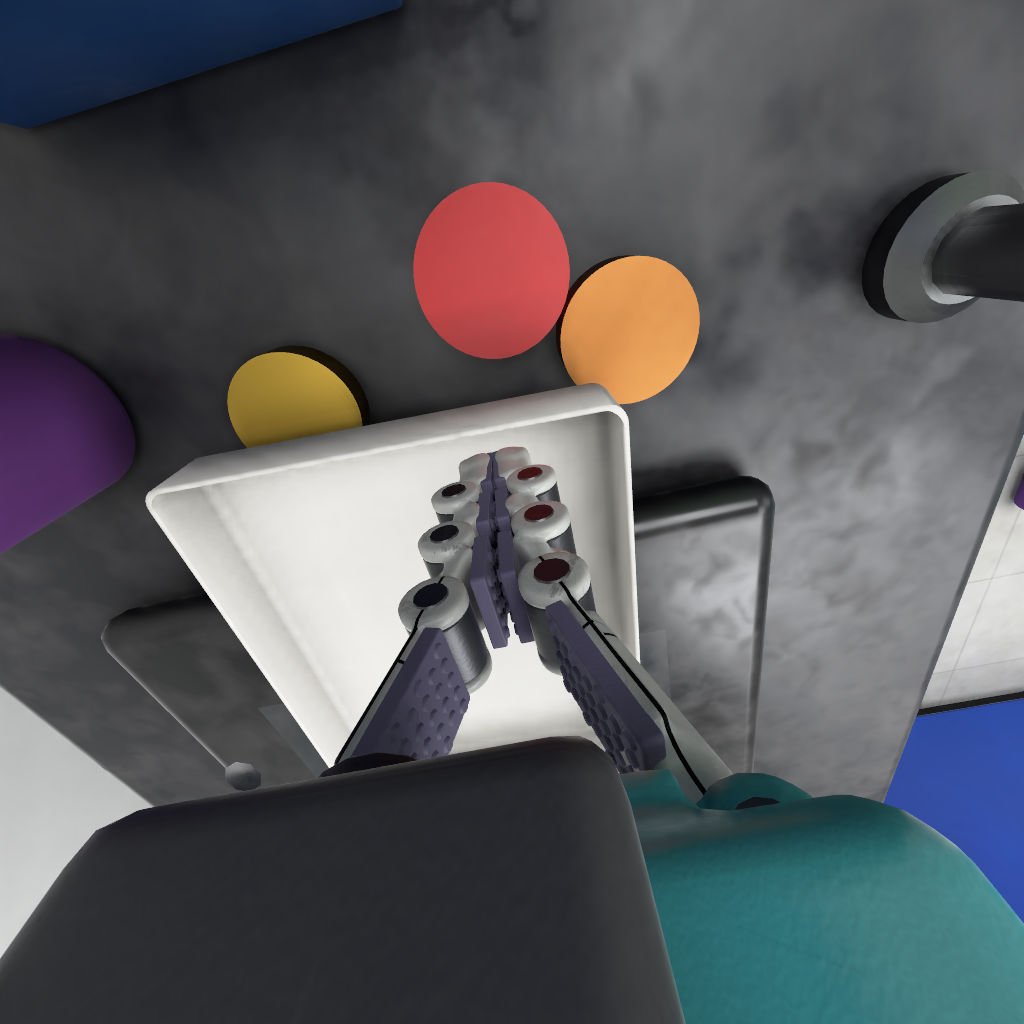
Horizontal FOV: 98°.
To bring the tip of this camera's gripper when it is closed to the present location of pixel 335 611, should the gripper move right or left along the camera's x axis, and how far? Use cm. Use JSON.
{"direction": "left", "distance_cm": 11.0}

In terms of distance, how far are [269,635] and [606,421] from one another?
23.2 cm

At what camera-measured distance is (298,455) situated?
0.202m

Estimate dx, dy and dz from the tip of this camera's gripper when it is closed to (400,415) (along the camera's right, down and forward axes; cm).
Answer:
(-6.2, -5.3, 11.2)

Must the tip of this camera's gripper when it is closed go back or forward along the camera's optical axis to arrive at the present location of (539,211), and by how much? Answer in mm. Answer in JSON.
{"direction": "forward", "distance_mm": 39}

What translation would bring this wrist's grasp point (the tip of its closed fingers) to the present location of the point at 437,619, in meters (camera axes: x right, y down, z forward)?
(-0.011, 0.025, -0.062)

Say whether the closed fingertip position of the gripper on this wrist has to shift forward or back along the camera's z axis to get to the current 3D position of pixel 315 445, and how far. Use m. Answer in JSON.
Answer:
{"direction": "forward", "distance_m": 0.060}

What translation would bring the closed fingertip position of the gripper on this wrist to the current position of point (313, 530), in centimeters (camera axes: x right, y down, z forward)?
(-11.0, 1.5, 10.5)

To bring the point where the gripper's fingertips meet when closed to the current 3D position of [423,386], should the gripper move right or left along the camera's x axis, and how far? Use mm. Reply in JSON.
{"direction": "left", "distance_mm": 47}

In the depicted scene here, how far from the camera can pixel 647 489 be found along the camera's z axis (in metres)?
0.293

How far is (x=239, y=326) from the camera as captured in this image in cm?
23.4

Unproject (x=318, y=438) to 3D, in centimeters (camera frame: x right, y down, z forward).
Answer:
(-9.5, -3.6, 21.9)

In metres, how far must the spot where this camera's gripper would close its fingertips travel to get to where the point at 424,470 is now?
0.101

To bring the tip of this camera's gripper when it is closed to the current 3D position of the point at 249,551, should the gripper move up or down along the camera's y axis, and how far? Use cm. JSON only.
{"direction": "down", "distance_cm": 2.7}

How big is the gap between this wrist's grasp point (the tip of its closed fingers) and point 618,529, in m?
0.116

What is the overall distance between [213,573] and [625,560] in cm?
21.7

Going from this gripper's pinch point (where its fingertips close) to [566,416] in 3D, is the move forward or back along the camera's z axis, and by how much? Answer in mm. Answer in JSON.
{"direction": "forward", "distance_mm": 38}

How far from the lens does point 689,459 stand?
0.283 m

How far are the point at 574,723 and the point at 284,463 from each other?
29.1cm

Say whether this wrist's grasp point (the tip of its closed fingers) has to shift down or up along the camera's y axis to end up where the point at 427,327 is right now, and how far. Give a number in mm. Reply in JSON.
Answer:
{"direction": "up", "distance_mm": 94}
